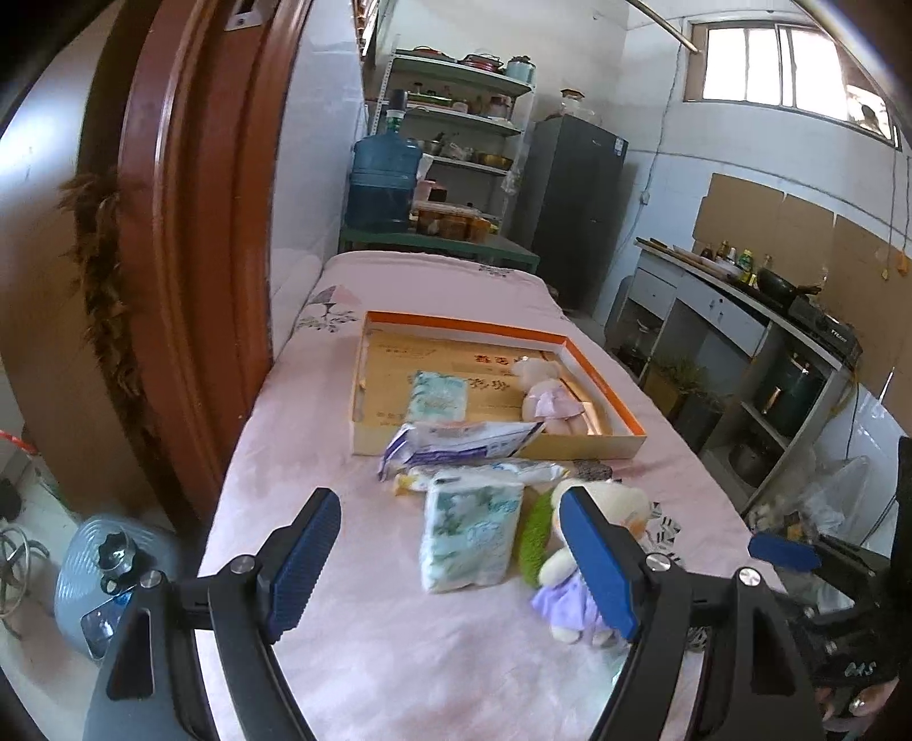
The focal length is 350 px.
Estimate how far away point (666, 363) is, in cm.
146.1
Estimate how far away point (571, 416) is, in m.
0.336
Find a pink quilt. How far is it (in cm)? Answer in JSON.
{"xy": [381, 659], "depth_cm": 15.0}
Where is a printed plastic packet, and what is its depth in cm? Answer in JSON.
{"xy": [419, 443], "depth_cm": 22.8}
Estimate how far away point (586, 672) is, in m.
0.154
